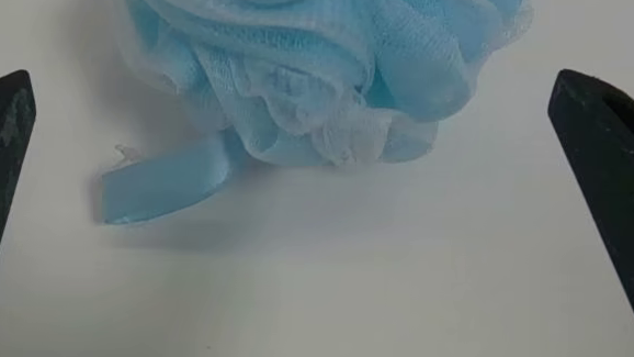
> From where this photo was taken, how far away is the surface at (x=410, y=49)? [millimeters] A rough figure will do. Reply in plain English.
I'd estimate 192 mm.
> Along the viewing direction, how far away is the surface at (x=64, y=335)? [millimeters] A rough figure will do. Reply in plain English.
I'd estimate 244 mm.
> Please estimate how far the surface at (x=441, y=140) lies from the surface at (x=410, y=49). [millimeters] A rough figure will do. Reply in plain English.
Around 91 mm.
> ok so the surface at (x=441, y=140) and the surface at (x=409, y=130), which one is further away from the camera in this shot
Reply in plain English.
The surface at (x=441, y=140) is the farther one.
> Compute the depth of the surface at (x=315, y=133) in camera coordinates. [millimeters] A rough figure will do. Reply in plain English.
Maybe 204 mm.
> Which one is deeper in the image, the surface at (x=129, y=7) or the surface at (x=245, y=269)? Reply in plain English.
That would be the surface at (x=245, y=269).
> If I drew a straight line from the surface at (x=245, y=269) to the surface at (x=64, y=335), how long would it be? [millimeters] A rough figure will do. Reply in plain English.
They're about 67 mm apart.
